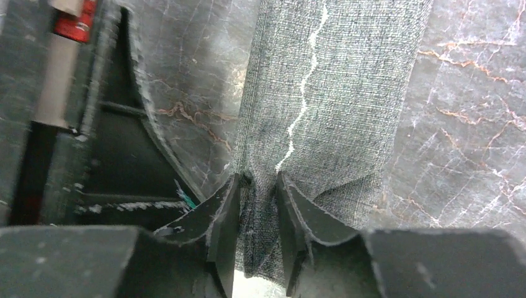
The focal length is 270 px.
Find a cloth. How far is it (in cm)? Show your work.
Pixel: (333, 54)
Endpoints: (239, 116), (391, 149)
Apparent span = sqrt((391 - 239)^2 + (149 - 116)^2) = 156 px
Real span ≈ 8.5 cm
Distance = focal length * real span / apparent span = 270 * 8.5 / 156 = 14.7 cm
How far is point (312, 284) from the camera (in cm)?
6.1
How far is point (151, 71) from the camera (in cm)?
16.6
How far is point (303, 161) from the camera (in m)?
0.14
